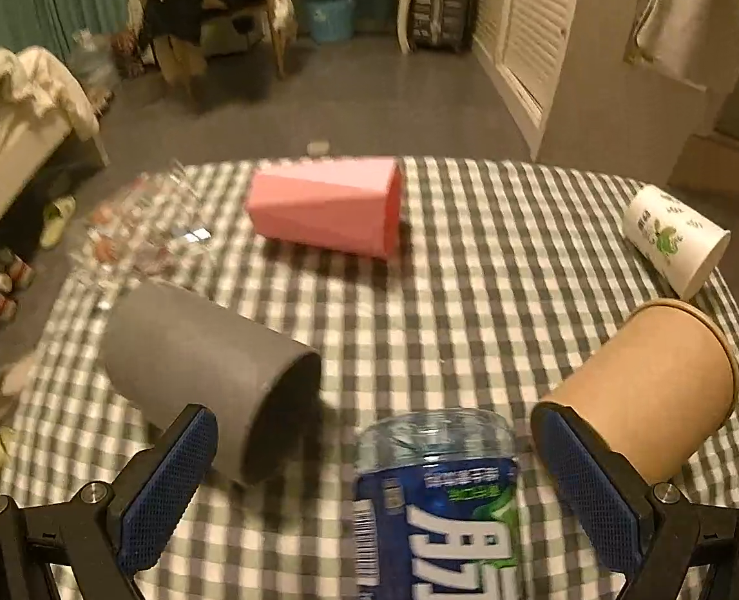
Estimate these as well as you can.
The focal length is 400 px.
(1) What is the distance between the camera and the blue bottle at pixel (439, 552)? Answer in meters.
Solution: Approximately 0.110 m.
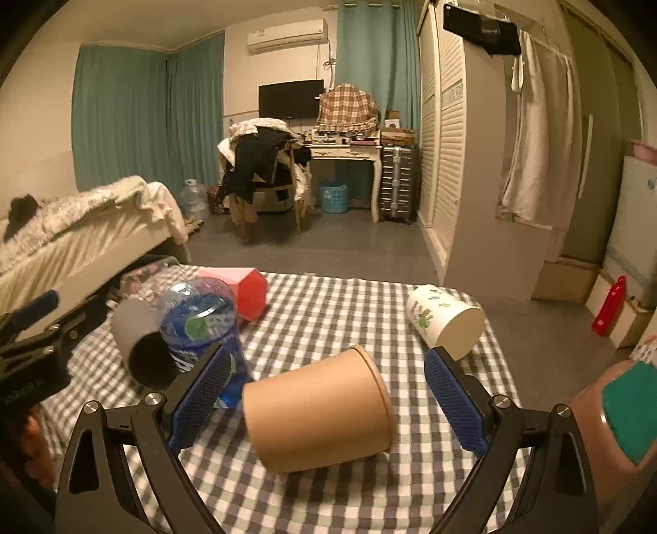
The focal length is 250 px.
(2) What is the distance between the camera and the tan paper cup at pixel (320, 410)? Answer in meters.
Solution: Approximately 0.135 m.
